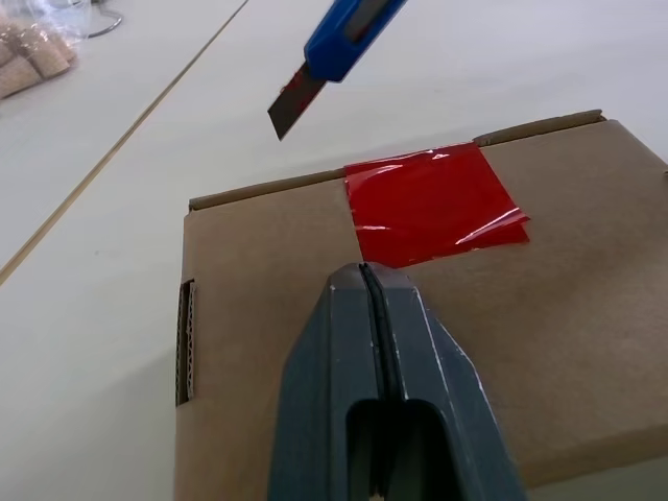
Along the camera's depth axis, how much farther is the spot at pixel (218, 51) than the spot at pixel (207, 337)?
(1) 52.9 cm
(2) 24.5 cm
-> (2) 24.5 cm
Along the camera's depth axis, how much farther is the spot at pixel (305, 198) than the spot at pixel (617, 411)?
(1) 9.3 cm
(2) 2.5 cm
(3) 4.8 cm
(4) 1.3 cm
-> (3) 4.8 cm
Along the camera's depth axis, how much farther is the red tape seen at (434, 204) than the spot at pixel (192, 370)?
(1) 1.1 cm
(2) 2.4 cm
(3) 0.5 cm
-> (2) 2.4 cm
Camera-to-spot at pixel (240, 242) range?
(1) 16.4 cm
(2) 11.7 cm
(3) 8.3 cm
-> (2) 11.7 cm
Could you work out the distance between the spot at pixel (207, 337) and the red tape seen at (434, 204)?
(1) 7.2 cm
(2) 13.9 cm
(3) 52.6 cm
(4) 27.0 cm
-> (1) 7.2 cm
